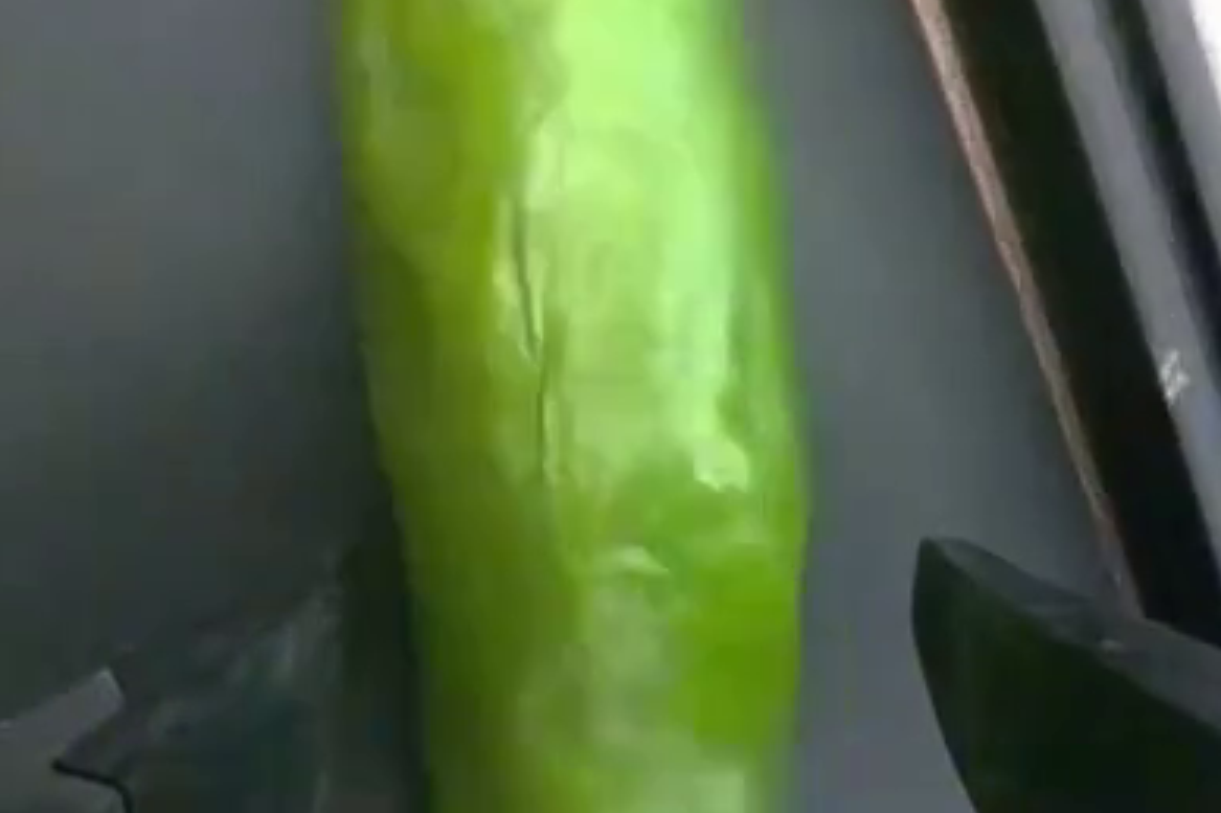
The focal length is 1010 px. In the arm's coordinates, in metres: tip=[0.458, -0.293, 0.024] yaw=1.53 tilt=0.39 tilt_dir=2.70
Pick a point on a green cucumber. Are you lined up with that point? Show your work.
Green cucumber: pixel (575, 406)
Going straight down, the gripper lands at: (650, 583)
Offset right in the picture ≈ -0.011 m
Offset up in the picture ≈ 0.020 m
Picture right, in the arm's axes = (cos(yaw), sin(yaw)) = (cos(1.53), sin(1.53)) = (0.041, 0.999)
Picture up, in the arm's axes = (-sin(yaw), cos(yaw)) = (-0.999, 0.041)
Move = offset right × picture right + offset up × picture up = -0.011 × (0.041, 0.999) + 0.020 × (-0.999, 0.041) = (-0.020, -0.010) m
Target = tip + move = (0.458, -0.293) + (-0.020, -0.010) = (0.438, -0.303) m
Length of the move = √((-0.020)² + (-0.010)²) = 0.022 m
Lined up (within 0.02 m)? 0.022 ≥ 0.02, so no
